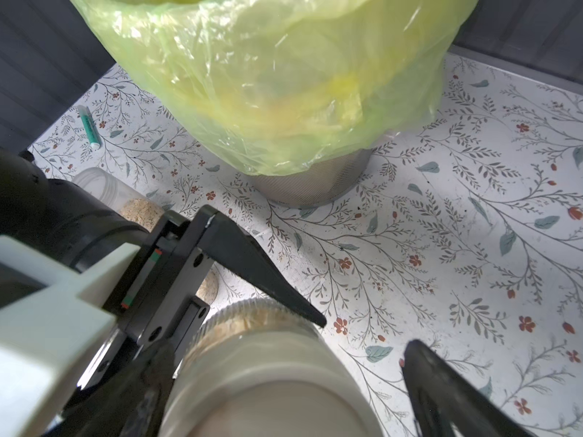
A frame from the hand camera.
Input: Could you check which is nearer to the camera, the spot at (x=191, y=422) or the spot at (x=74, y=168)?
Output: spot at (x=191, y=422)
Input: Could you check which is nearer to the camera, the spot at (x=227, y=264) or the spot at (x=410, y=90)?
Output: spot at (x=227, y=264)
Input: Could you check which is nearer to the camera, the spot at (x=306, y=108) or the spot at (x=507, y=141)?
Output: spot at (x=306, y=108)
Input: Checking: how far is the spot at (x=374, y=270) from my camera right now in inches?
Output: 13.0
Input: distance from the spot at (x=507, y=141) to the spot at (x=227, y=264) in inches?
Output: 16.9
